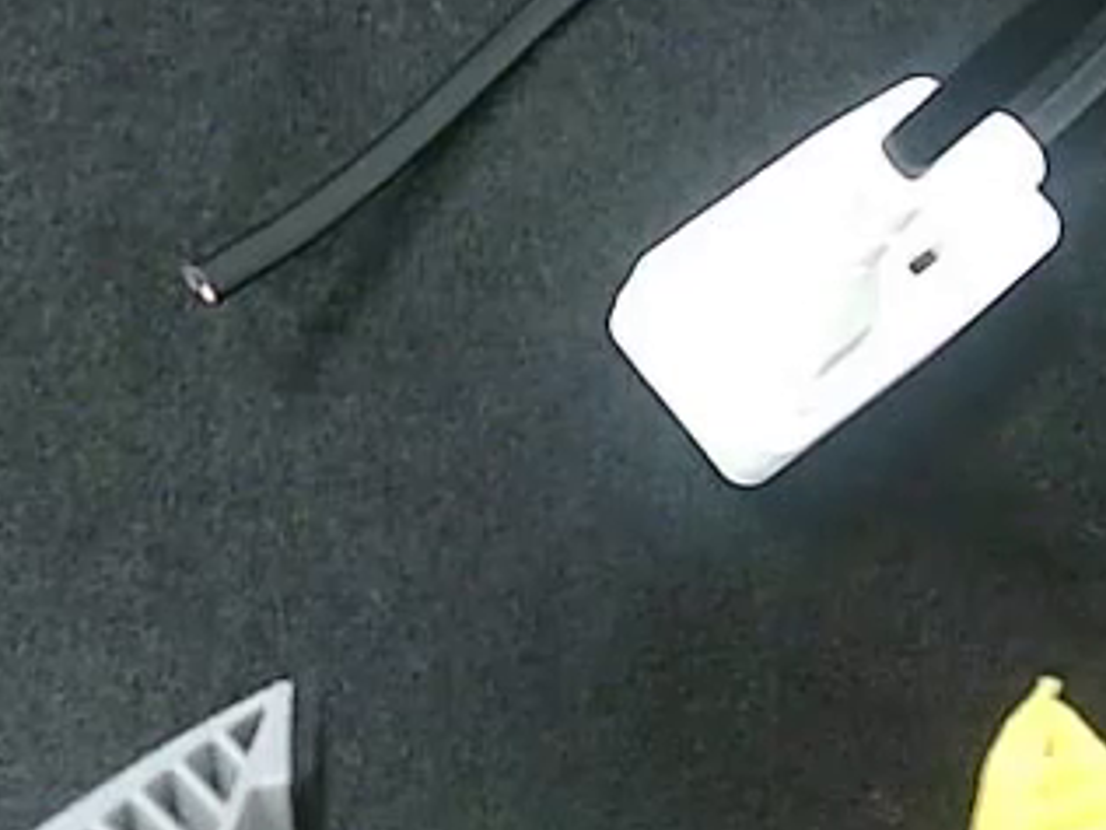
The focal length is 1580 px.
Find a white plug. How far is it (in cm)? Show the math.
Position in the image: (834, 267)
Edge pixels: (661, 401), (1019, 126)
Apparent size = sqrt((1019 - 661)^2 + (401 - 126)^2) = 451 px
Actual size: about 5.2 cm
Distance from the camera = focal length * actual size / apparent size = 1580 * 5.2 / 451 = 18.2 cm
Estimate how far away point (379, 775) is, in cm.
18.3
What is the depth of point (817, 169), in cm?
16.9
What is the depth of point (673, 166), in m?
0.197
